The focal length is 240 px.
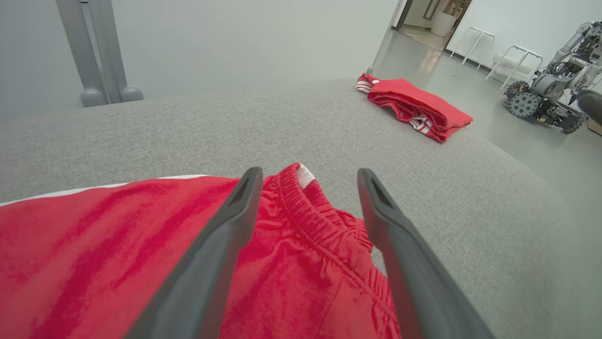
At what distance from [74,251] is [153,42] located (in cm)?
51.5

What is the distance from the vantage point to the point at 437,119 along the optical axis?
35.7 centimetres

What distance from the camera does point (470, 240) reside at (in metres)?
0.229

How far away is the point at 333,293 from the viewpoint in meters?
0.116

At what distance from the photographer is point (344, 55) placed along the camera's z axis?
2.915 feet

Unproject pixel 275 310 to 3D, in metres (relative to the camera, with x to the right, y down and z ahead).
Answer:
(-0.012, 0.065, 0.109)

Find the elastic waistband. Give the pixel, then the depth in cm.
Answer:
(321, 224), 13.7 cm

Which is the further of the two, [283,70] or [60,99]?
[283,70]

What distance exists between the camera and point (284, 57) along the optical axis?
71.6cm

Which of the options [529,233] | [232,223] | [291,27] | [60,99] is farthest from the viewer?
[291,27]

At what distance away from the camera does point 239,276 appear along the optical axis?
4.69 inches

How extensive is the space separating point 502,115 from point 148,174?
264.5 centimetres

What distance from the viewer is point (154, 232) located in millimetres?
137

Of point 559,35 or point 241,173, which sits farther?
point 559,35

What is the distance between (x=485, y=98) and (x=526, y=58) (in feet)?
3.440

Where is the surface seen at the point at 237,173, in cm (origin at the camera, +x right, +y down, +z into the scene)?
(-5.6, 0.4, 21.1)

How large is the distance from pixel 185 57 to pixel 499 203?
0.653m

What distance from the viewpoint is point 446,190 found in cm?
27.7
